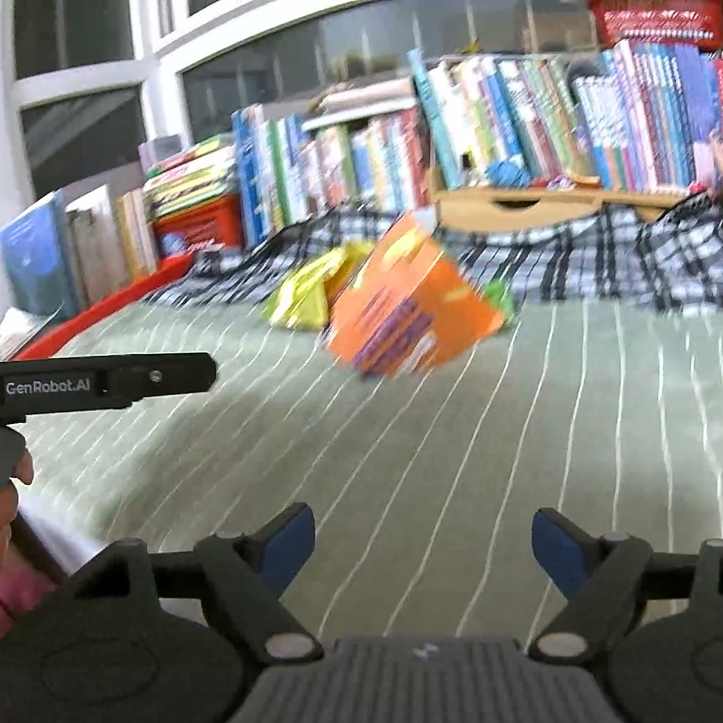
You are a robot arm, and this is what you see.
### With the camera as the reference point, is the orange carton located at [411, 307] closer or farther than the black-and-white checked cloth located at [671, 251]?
closer

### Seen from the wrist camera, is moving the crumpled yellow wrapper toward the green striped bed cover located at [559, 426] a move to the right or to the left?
right

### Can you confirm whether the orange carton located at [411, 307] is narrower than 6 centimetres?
no

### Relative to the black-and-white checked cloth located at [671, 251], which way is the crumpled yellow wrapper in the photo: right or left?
left

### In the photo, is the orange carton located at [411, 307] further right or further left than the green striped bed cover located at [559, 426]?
left

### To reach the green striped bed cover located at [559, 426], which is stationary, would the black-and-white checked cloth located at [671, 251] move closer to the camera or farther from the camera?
closer

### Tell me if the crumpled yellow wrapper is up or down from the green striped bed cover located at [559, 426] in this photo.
up

